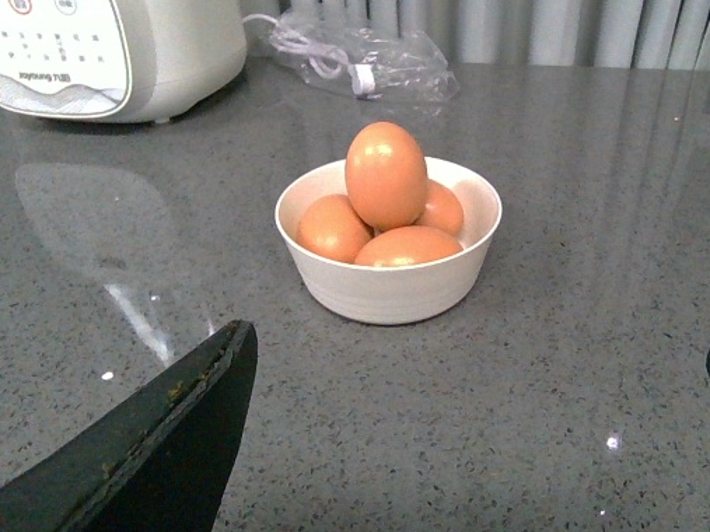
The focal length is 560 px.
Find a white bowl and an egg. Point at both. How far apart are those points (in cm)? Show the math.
White bowl: at (406, 294), depth ~ 26.0 cm
Egg: at (385, 171), depth ~ 28.1 cm
Offset across the image ~ 6.0 cm
Depth offset = 28.1 - 26.0 = 2.1 cm
Distance = sqrt(offset across the image**2 + depth offset**2) = sqrt(6.0**2 + 2.1**2) = 6.4 cm
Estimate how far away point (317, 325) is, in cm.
28.2
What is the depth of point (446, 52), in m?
0.73
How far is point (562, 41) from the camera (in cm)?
68.9
